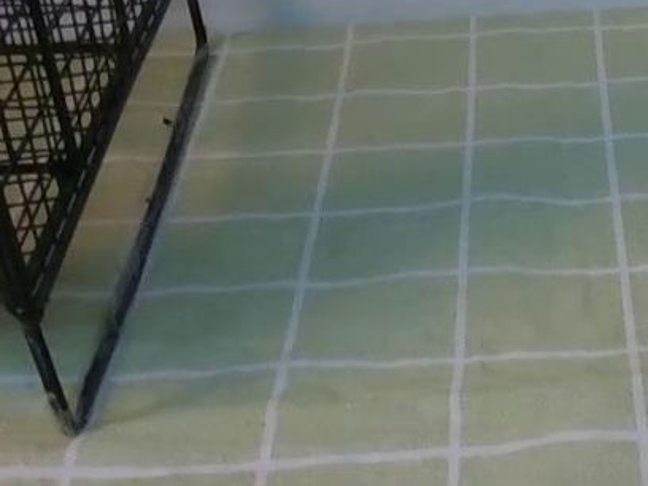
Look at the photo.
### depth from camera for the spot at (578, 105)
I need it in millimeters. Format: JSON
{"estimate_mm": 511}

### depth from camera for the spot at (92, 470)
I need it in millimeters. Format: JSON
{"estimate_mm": 378}

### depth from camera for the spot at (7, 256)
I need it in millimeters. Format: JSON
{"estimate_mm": 369}

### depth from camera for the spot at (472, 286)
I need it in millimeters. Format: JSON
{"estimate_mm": 425}

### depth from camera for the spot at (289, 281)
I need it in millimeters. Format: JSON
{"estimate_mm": 440}

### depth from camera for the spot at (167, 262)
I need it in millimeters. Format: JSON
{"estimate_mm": 458}

